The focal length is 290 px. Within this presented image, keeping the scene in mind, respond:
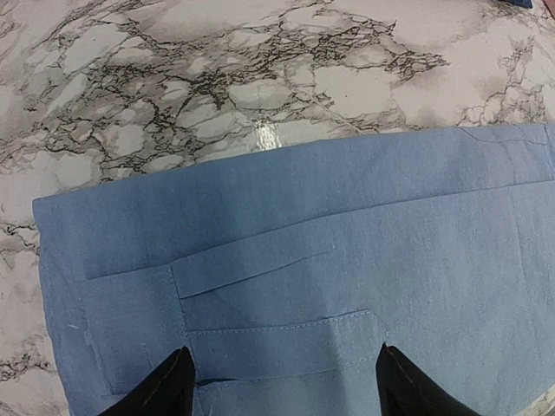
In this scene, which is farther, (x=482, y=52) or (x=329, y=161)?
(x=482, y=52)

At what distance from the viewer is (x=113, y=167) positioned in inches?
6.47

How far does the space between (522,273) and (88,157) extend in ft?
1.071

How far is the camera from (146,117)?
0.169 meters

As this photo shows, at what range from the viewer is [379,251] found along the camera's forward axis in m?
0.176

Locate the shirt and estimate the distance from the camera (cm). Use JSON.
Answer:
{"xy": [347, 242], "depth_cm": 17.5}

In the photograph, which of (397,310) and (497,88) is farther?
(497,88)

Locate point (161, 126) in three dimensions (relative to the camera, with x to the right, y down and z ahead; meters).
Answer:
(-0.077, -0.055, 0.170)

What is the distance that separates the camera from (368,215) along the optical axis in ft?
0.582

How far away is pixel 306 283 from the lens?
6.63 inches

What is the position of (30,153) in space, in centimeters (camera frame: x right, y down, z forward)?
(-18.7, -4.4, 15.8)

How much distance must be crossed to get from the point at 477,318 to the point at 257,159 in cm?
18.6

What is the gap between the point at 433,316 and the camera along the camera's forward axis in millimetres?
168

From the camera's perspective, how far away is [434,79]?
0.195 meters

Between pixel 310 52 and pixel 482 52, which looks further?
pixel 482 52

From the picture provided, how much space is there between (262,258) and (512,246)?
0.612 ft

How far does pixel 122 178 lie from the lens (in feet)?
0.538

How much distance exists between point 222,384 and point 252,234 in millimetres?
94
